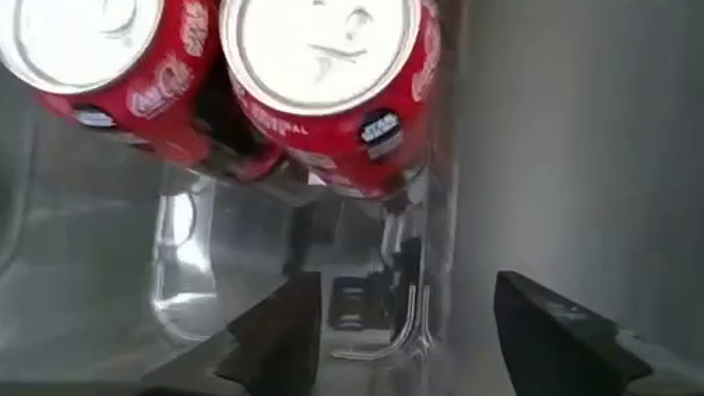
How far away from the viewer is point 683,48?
0.760ft

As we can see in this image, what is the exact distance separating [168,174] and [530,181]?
0.200m

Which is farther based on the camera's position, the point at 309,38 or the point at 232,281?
the point at 232,281

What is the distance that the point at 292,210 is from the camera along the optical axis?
250mm

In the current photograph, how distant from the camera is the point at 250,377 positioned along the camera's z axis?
60 millimetres

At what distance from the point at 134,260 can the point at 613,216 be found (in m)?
0.260

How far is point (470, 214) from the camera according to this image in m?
0.236

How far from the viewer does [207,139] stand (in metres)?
0.156

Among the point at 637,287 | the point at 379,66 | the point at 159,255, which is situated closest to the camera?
the point at 379,66

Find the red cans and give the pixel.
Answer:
[316,45]

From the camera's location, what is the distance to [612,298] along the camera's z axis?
0.219 metres

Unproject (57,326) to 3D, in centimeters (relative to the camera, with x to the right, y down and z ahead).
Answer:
(-16.9, 7.4, 26.1)

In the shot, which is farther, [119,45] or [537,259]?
[537,259]

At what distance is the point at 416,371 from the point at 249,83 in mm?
170

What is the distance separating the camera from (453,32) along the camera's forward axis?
0.825 feet

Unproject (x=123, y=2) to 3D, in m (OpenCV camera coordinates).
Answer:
(-0.060, -0.051, 0.123)

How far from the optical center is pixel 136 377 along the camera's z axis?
250 mm

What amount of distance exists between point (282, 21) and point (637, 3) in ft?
0.695
